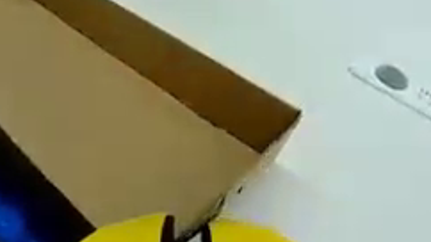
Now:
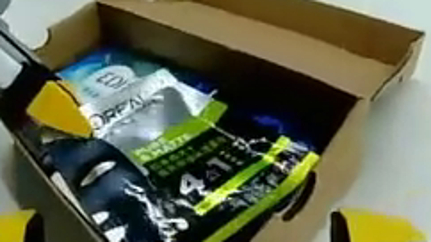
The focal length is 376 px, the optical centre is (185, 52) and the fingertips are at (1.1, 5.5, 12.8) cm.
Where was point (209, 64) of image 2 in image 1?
out of view
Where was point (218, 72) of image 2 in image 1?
out of view
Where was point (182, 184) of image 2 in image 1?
out of view
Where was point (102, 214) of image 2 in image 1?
out of view
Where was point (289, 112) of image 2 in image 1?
[36, 228]
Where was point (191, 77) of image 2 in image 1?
out of view
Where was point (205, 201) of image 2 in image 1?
out of view
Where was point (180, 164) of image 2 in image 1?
out of view
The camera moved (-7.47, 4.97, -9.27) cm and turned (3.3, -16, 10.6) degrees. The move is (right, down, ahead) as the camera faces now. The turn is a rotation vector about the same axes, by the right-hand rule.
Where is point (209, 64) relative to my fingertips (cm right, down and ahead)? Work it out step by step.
In image 1: out of view, so can't triangulate
Depth by eye ~ 29.4 cm
Right of the camera = (x - centre x) * depth / focal length = (209 - 185) * 29.4 / 376 = 1.9 cm
Down from the camera = (y - centre y) * depth / focal length = (64 - 52) * 29.4 / 376 = 0.9 cm
Offset = (right, down, depth) - fingertips = (1.9, 0.9, 29.4) - (1.1, 5.5, 12.8) = (0.8, -4.6, 16.6) cm
Between the fingers? no
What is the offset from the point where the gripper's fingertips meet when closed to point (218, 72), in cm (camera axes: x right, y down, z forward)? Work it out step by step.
In image 1: out of view, so can't triangulate
Depth by eye ~ 29.0 cm
Right of the camera = (x - centre x) * depth / focal length = (218 - 185) * 29.0 / 376 = 2.5 cm
Down from the camera = (y - centre y) * depth / focal length = (72 - 52) * 29.0 / 376 = 1.5 cm
Offset = (right, down, depth) - fingertips = (2.5, 1.5, 29.0) - (1.1, 5.5, 12.8) = (1.4, -4.0, 16.2) cm
Between the fingers? no
